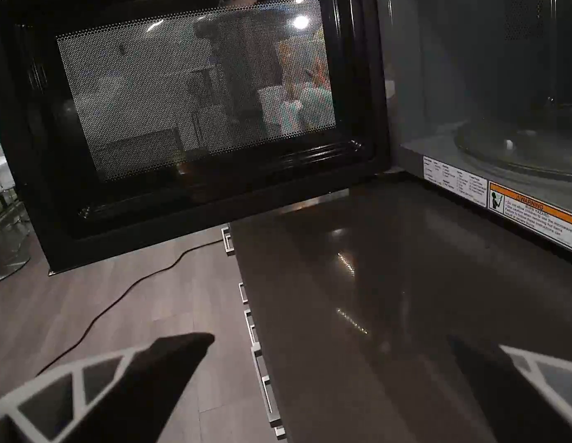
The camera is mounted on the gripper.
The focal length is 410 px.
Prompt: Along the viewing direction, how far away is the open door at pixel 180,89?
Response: ~16.7 inches

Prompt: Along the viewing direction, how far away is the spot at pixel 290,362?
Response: ~9.9 inches

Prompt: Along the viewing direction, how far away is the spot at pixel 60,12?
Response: ~14.1 inches

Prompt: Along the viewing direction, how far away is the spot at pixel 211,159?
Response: ~17.9 inches

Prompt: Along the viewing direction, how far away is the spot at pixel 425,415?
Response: ~7.6 inches

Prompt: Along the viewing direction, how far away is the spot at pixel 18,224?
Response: ~150.4 inches

